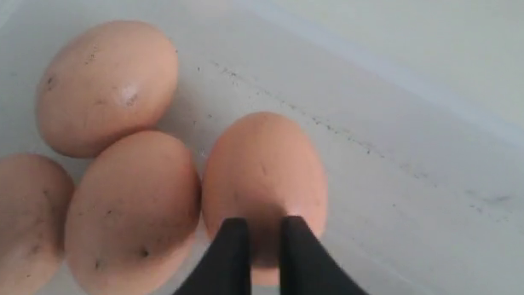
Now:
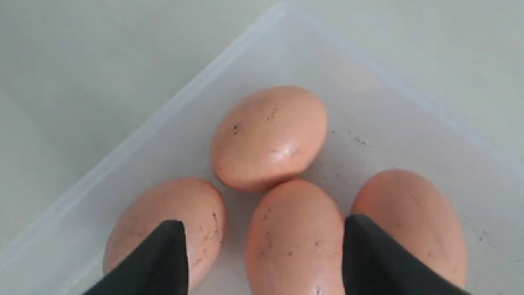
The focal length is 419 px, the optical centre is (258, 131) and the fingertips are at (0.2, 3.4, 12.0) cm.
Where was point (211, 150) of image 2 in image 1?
[36, 113]
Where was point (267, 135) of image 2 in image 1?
[90, 85]
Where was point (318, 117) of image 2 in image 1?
[157, 53]
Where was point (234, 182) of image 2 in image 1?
[67, 147]
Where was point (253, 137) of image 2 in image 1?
[73, 90]
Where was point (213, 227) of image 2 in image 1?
[46, 206]
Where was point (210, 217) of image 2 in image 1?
[41, 196]
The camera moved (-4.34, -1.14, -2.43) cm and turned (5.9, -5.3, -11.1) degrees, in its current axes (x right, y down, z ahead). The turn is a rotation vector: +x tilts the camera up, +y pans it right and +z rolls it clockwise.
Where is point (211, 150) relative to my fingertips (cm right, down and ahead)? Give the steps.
Same point in image 1: (36, 113)
Lens distortion: small
With the camera's turn undone = (36, 113) rotated by (-5.9, 5.3, 11.1) degrees = (87, 119)
Parallax in x = 87 - 211 = -124 px
Pixels from centre = 87 - 258 = -171 px
Depth = (focal length × move right - pixels from centre × move ahead) / parallax = (419 × (-4.34) - (-171) × (-2.43)) / (-124) = (-1818.46 - 415.53) / (-124) = -2233.99 / (-124) = 18.0 cm
Right of the camera = (x - centre x) × depth / focal length = (211 - 258) × 18.0 / 419 = -2.0 cm
Down from the camera = (y - centre y) × depth / focal length = (150 - 131) × 18.0 / 419 = 0.8 cm
Offset = (right, down, depth) - fingertips = (-2.0, 0.8, 18.0) - (0.2, 3.4, 12.0) = (-2.2, -2.6, 6.0) cm
Between the fingers? no
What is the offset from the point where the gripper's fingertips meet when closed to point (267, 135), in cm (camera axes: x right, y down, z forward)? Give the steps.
Same point in image 1: (90, 85)
Lens distortion: small
With the camera's turn undone = (90, 85) rotated by (-5.9, 5.3, 11.1) degrees = (142, 102)
Parallax in x = 142 - 267 = -125 px
Pixels from centre = 142 - 258 = -116 px
Depth = (focal length × move right - pixels from centre × move ahead) / parallax = (419 × (-4.34) - (-116) × (-2.43)) / (-125) = (-1818.46 - 281.88) / (-125) = -2100.34 / (-125) = 16.8 cm
Right of the camera = (x - centre x) × depth / focal length = (267 - 258) × 16.8 / 419 = 0.4 cm
Down from the camera = (y - centre y) × depth / focal length = (135 - 131) × 16.8 / 419 = 0.2 cm
Offset = (right, down, depth) - fingertips = (0.4, 0.2, 16.8) - (0.2, 3.4, 12.0) = (0.2, -3.2, 4.8) cm
Between the fingers? no
